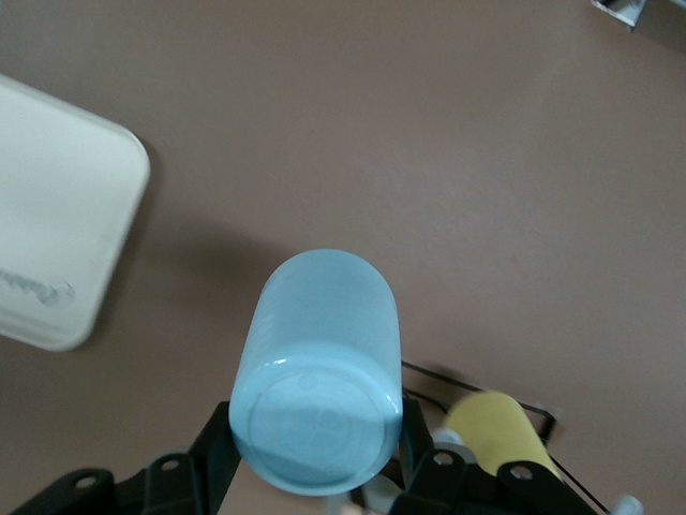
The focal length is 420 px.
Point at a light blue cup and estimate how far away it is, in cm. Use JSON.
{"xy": [315, 407], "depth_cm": 13.1}
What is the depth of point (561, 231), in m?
0.43
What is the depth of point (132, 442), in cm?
42.1
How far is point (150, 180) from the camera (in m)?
0.39
